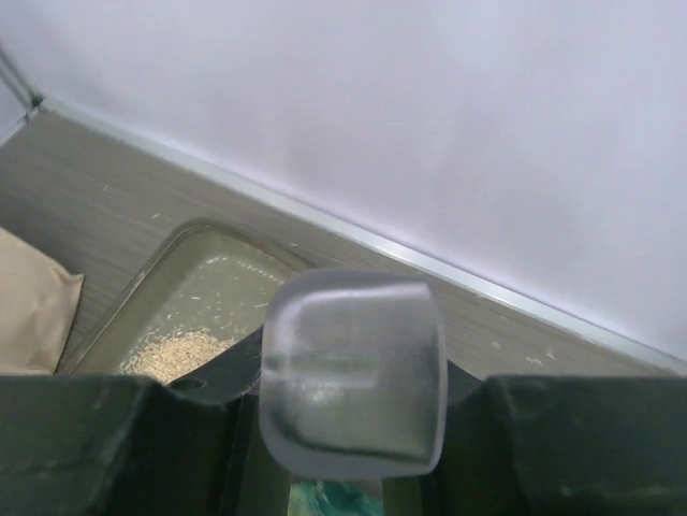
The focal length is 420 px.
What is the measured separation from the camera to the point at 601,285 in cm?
53.2

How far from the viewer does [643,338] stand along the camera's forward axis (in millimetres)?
582

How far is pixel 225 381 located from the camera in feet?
0.253

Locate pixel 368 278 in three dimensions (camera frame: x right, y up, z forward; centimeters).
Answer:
(0.4, -0.3, 6.8)

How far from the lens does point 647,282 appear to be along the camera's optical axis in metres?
0.490

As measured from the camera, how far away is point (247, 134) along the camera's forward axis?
1.995 feet

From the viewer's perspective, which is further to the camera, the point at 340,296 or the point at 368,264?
the point at 368,264

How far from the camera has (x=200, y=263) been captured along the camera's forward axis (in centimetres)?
60.0

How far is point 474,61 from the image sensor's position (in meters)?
0.367

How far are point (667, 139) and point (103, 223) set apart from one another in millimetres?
703

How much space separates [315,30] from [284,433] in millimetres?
433

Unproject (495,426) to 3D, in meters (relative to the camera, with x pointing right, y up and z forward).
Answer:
(0.013, -0.014, 0.036)

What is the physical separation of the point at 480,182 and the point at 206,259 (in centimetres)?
38.4

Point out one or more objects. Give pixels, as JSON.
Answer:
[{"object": "clear scoop", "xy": [351, 371]}]

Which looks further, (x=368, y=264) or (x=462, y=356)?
(x=368, y=264)

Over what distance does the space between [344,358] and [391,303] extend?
11 millimetres

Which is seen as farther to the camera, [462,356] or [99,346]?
[462,356]

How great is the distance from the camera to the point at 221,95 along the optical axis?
1.837 feet
